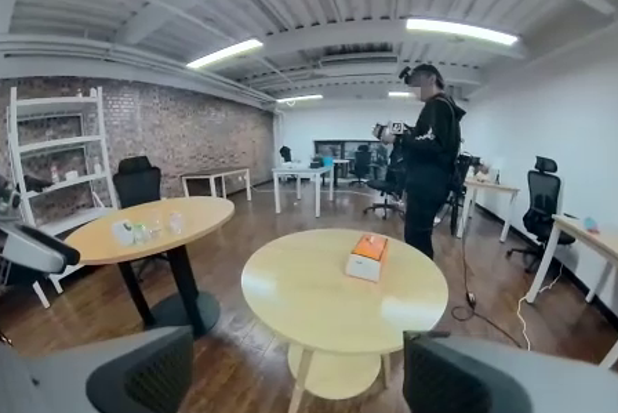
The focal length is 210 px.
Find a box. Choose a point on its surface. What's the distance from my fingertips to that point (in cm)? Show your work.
Where the fingertips would meet: pixel (283, 327), depth ≈ 10.7 cm
Box: pixel (366, 260), depth ≈ 50.8 cm
Forward = object depth − fingertip depth = 50.8 − 10.7 = 40.1 cm
Right of the fingertips ≈ 18.4 cm
Down from the fingertips ≈ 2.4 cm
Total distance = √(forward² + right² + down²) = √(40.1² + 18.4² + 2.4²) = 44.2 cm
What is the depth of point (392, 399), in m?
0.76
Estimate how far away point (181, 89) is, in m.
3.14
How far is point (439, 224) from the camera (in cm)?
282.4
